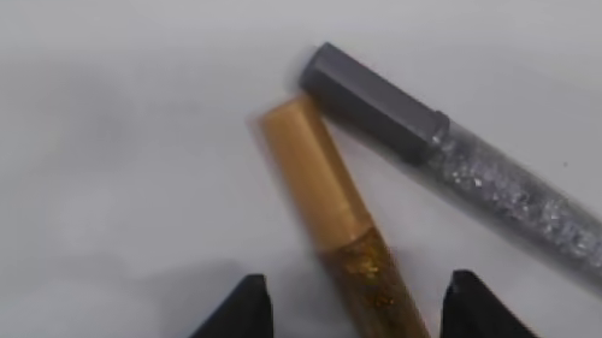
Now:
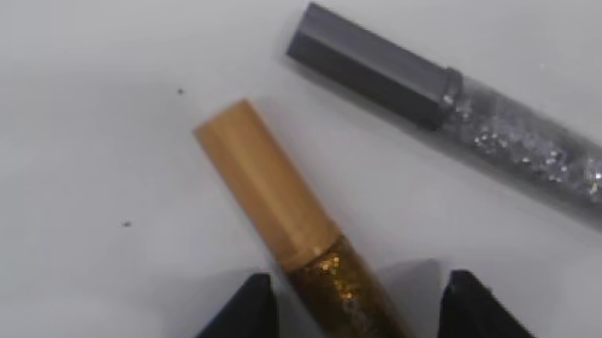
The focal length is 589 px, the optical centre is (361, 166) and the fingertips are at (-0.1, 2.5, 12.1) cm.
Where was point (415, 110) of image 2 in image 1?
[406, 145]
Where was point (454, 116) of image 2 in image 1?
[440, 154]
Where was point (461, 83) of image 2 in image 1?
[448, 126]
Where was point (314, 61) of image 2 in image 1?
[320, 93]
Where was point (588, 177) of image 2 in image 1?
[544, 217]
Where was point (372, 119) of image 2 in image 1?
[365, 150]
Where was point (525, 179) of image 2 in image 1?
[492, 216]
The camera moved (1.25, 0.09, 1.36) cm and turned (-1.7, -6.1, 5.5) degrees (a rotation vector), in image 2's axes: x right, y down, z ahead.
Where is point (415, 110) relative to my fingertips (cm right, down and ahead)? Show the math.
In image 1: (406, 145)
Lens distortion: small
Corrected for the turn = (406, 145) rotated by (1.7, 6.1, -5.5) degrees = (467, 120)
Shift in x = 467 - 415 = 52 px
Pixels from centre = 467 - 361 = 106 px
Depth = (focal length * move right - pixels from centre * move ahead) / shift = (589 * 1.25 - 106 * 1.36) / 52 = (736.25 - 144.16) / 52 = 592.09 / 52 = 11.4 cm
Right of the camera = (x - centre x) * depth / focal length = (415 - 361) * 11.4 / 589 = 1.0 cm
Down from the camera = (y - centre y) * depth / focal length = (110 - 166) * 11.4 / 589 = -1.1 cm
Offset = (right, down, depth) - fingertips = (1.0, -1.1, 11.4) - (-0.1, 2.5, 12.1) = (1.1, -3.6, -0.7) cm
Between the fingers? no
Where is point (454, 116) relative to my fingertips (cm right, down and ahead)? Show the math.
In image 1: (440, 154)
Lens distortion: small
Corrected for the turn = (440, 154) rotated by (1.7, 6.1, -5.5) degrees = (503, 125)
Shift in x = 503 - 454 = 49 px
Pixels from centre = 503 - 361 = 142 px
Depth = (focal length * move right - pixels from centre * move ahead) / shift = (589 * 1.25 - 142 * 1.36) / 49 = (736.25 - 193.12) / 49 = 543.13 / 49 = 11.1 cm
Right of the camera = (x - centre x) * depth / focal length = (454 - 361) * 11.1 / 589 = 1.8 cm
Down from the camera = (y - centre y) * depth / focal length = (116 - 166) * 11.1 / 589 = -0.9 cm
Offset = (right, down, depth) - fingertips = (1.8, -0.9, 11.1) - (-0.1, 2.5, 12.1) = (1.9, -3.4, -1.0) cm
Between the fingers? no
